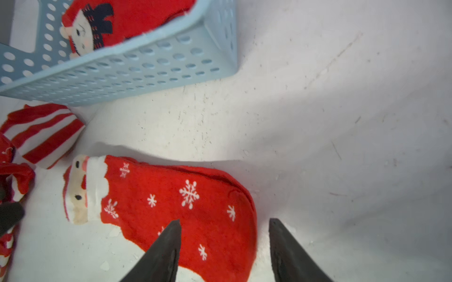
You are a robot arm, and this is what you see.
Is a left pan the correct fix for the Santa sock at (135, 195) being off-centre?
yes
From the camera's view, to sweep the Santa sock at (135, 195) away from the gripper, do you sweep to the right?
no
